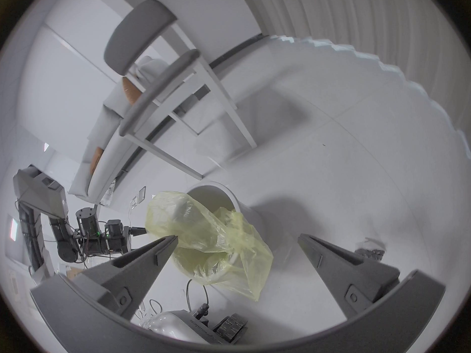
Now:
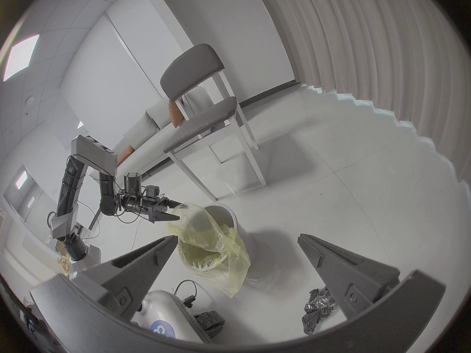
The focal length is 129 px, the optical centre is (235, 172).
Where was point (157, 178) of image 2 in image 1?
[134, 173]
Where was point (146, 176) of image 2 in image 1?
[123, 173]
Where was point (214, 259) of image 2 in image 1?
[220, 261]
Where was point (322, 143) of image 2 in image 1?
[310, 89]
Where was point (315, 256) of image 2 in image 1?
on the gripper
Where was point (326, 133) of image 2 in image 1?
[311, 79]
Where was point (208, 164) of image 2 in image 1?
[183, 140]
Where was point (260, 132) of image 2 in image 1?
[236, 90]
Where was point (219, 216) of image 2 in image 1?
[211, 197]
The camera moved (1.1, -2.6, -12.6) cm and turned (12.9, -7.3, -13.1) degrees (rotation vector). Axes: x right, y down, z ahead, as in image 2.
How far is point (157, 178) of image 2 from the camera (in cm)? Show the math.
Same point in image 1: (134, 173)
Lens distortion: too large to triangulate
Estimated depth ≈ 161.3 cm
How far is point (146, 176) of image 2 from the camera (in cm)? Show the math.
Same point in image 1: (123, 173)
Lens distortion: too large to triangulate
Estimated depth ≈ 199.0 cm
